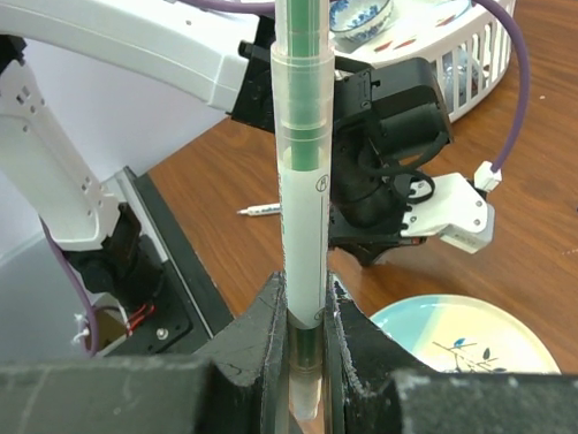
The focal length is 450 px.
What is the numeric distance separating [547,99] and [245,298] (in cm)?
47.1

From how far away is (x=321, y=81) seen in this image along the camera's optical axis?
0.251 feet

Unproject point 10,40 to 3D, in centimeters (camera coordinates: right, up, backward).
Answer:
(-21.3, 13.5, -35.7)

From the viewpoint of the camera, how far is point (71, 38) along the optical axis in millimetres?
300

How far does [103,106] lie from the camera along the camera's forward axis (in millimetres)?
744

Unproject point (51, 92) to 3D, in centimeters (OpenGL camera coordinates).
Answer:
(-35.8, 18.7, -69.8)

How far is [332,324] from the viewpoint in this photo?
0.10 m

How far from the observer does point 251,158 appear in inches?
28.47

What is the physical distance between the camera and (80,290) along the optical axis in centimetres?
56.2

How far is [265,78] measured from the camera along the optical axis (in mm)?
304

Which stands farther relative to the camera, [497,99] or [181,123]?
[181,123]

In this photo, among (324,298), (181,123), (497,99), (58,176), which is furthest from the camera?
(181,123)

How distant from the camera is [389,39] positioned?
28.63 inches

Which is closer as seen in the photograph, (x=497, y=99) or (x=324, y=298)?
(x=324, y=298)

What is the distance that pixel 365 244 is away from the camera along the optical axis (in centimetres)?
43.9

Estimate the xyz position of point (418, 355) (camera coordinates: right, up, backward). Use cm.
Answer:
(12.5, -13.4, -43.0)

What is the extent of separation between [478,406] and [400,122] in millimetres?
323

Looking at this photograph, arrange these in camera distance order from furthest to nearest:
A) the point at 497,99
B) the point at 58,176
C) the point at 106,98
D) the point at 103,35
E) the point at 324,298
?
the point at 106,98 > the point at 497,99 > the point at 58,176 > the point at 103,35 > the point at 324,298

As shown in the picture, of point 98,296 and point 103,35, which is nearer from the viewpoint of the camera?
point 103,35

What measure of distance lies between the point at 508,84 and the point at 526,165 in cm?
15.8

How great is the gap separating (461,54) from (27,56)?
591 mm

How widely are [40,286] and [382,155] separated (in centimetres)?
59.2

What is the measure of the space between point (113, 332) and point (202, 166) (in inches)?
11.71
